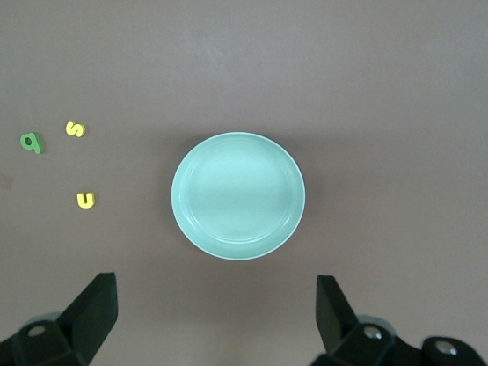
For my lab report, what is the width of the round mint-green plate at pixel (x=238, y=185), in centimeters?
19.8 cm

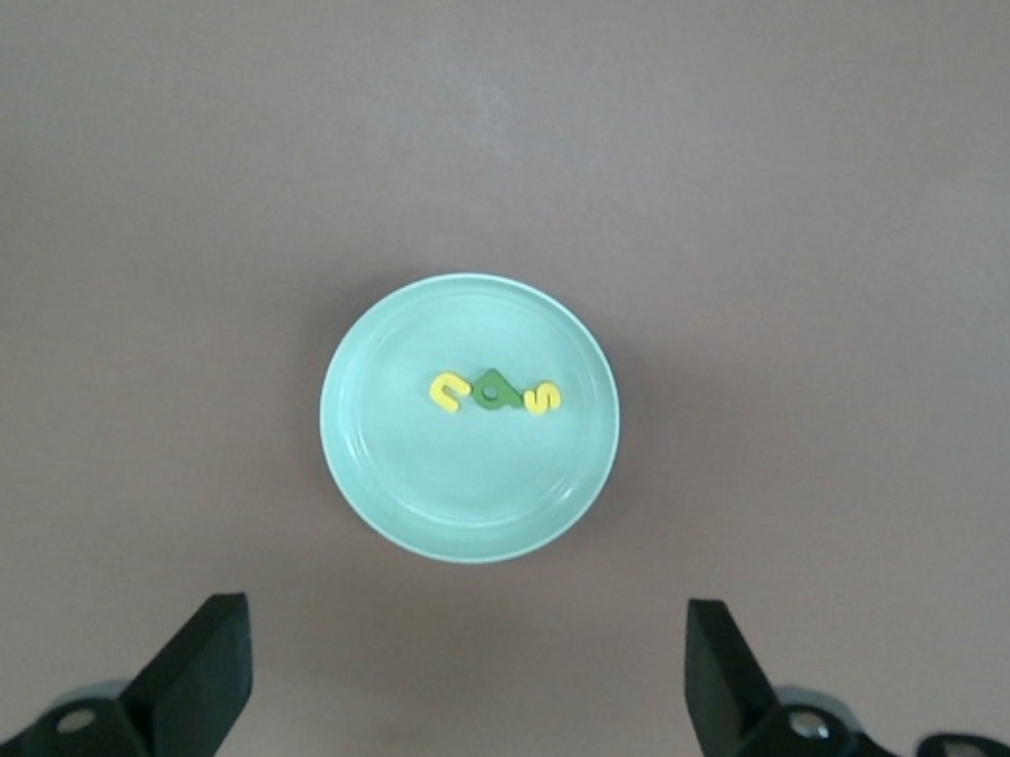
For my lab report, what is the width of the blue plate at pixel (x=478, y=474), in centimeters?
19.7 cm

